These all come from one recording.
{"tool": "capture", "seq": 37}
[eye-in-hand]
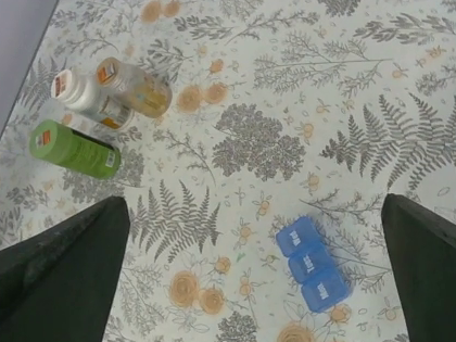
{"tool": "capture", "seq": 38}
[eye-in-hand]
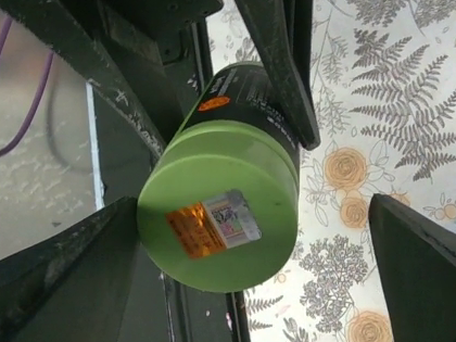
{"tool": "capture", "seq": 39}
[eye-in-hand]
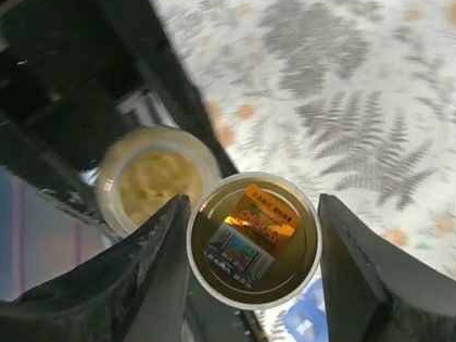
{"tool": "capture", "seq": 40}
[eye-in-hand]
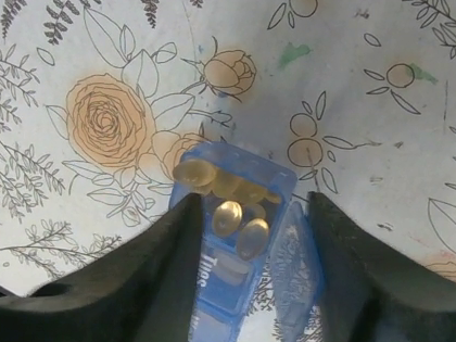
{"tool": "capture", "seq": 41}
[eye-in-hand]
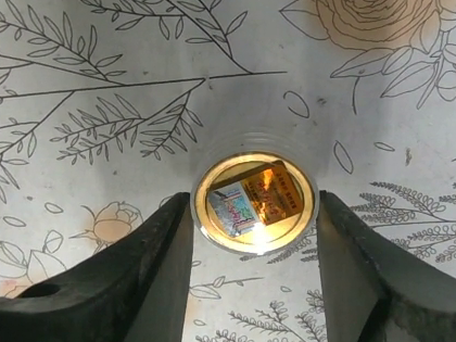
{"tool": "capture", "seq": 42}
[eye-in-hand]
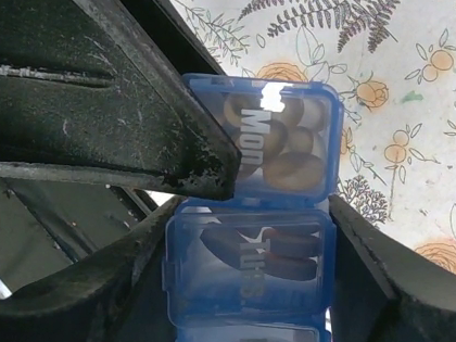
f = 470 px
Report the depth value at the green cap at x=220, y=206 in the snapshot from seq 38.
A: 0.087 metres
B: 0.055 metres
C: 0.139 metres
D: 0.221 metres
C: 0.139 metres
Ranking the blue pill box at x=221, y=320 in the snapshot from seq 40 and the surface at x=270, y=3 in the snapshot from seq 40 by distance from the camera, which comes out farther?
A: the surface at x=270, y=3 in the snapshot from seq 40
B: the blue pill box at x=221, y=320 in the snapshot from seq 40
B: the blue pill box at x=221, y=320 in the snapshot from seq 40
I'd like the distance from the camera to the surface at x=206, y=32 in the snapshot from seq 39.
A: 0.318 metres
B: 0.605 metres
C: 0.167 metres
B: 0.605 metres
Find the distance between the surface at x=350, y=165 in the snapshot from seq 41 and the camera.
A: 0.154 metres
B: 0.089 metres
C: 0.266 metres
A: 0.154 metres
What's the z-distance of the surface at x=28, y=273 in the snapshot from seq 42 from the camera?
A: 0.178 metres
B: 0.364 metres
B: 0.364 metres
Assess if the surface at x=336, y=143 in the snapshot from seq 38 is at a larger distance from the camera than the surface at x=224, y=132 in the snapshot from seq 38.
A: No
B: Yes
B: Yes
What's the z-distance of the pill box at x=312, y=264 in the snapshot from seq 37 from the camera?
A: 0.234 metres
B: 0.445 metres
B: 0.445 metres
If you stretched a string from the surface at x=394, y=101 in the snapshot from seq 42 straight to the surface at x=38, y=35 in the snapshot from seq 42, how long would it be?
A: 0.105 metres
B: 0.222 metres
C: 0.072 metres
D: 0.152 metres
B: 0.222 metres
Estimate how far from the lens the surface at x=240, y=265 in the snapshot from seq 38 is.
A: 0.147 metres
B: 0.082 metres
A: 0.147 metres
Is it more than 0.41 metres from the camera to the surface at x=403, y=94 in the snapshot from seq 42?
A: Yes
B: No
B: No
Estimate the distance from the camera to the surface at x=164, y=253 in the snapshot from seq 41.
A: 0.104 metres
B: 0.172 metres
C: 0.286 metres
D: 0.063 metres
A: 0.104 metres
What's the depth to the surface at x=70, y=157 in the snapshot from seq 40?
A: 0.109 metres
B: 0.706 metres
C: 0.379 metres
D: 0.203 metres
D: 0.203 metres
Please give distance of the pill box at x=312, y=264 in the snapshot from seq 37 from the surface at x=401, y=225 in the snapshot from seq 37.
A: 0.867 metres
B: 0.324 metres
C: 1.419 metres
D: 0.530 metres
B: 0.324 metres
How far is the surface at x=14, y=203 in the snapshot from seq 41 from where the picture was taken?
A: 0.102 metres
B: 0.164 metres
B: 0.164 metres
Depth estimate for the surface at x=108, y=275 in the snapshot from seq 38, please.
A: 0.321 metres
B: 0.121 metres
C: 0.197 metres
B: 0.121 metres
